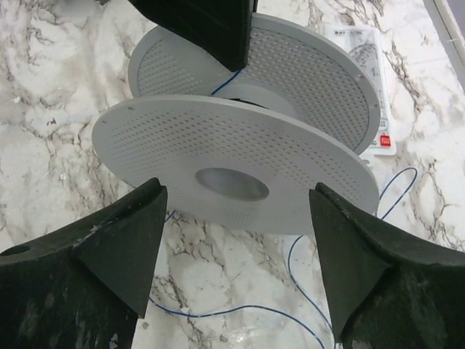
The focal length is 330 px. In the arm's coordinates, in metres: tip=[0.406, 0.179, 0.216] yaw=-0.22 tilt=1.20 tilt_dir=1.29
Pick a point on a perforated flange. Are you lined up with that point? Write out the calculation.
Perforated flange: at (168, 138)
Spot straight below the gripper: (214, 229)
Offset right in the image ~ -0.035 m
Offset up in the image ~ 0.038 m
Image right, in the arm's axes = (cos(yaw), sin(yaw)) = (cos(-0.22), sin(-0.22)) = (0.976, -0.218)
Image up, in the arm's axes = (-sin(yaw), cos(yaw)) = (0.218, 0.976)
Move = offset right * image right + offset up * image up = -0.035 * (0.976, -0.218) + 0.038 * (0.218, 0.976) = (-0.026, 0.045) m
Target = tip + move = (0.406, 0.179) + (-0.026, 0.045) = (0.380, 0.224) m
Distance to move = sqrt((-0.026)**2 + 0.045**2) = 0.052 m
Lined up (within 0.02 m)? 0.052 >= 0.02, so no
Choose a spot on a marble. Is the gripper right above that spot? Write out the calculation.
Marble: at (52, 55)
Spot straight below the gripper: (214, 229)
Offset right in the image ~ -0.188 m
Offset up in the image ~ 0.189 m
Image right, in the arm's axes = (cos(yaw), sin(yaw)) = (cos(-0.22), sin(-0.22)) = (0.976, -0.218)
Image up, in the arm's axes = (-sin(yaw), cos(yaw)) = (0.218, 0.976)
Move = offset right * image right + offset up * image up = -0.188 * (0.976, -0.218) + 0.189 * (0.218, 0.976) = (-0.142, 0.225) m
Target = tip + move = (0.406, 0.179) + (-0.142, 0.225) = (0.264, 0.404) m
Distance to move = sqrt((-0.142)**2 + 0.225**2) = 0.266 m
Lined up (within 0.02 m)? 0.266 >= 0.02, so no
